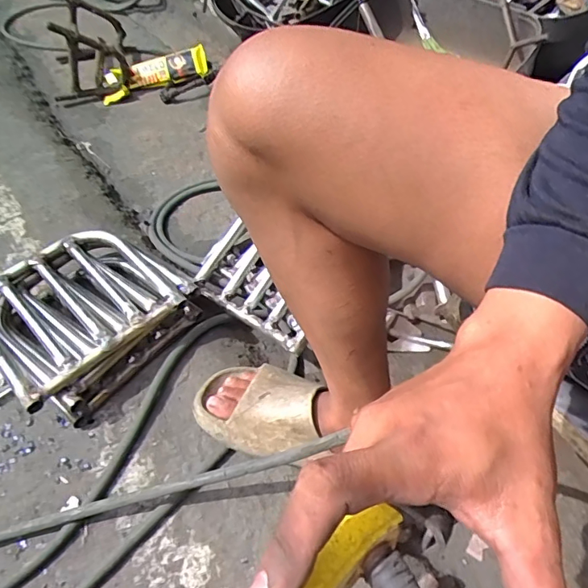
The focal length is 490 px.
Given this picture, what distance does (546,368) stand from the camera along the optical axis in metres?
0.24

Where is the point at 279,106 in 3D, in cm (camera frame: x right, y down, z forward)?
(-0.9, -11.7, 30.4)

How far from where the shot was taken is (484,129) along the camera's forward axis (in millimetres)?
315

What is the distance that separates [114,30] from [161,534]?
1.41 meters

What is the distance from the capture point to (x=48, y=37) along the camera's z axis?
1534 mm

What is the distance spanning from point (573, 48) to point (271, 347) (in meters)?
0.73

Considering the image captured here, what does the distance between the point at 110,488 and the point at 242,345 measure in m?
0.27

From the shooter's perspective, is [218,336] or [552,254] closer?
[552,254]

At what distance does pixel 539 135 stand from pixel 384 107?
0.360 feet

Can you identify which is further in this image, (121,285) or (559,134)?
(121,285)

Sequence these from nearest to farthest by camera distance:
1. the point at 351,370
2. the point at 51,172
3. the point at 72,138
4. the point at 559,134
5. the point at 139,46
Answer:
the point at 559,134 < the point at 351,370 < the point at 51,172 < the point at 72,138 < the point at 139,46

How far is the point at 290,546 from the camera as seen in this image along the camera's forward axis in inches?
6.79

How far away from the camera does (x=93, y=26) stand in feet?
4.77

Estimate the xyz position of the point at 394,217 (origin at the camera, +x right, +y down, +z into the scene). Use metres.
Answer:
(0.070, -0.054, 0.337)

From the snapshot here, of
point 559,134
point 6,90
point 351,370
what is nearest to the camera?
point 559,134

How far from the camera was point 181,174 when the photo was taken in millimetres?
1132

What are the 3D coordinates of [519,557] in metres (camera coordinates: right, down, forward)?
(0.090, 0.104, 0.194)

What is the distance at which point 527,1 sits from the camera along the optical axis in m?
1.03

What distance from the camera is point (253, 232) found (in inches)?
16.35

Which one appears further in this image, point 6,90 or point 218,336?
point 6,90

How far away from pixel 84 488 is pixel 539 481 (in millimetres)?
606

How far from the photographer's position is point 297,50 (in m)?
0.30

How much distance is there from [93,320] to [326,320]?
1.348 ft
